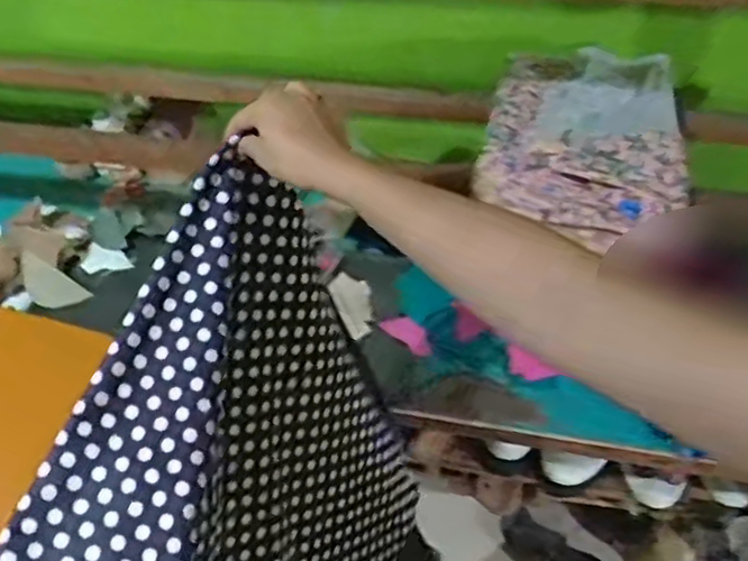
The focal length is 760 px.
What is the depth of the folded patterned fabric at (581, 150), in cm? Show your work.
Endpoints: (472, 179), (690, 179)
Physical size ≈ 23.9 cm
Apparent size = 690 - 472 = 218 px
Depth = focal length * physical size / apparent size = 760 * 23.9 / 218 = 83.3 cm
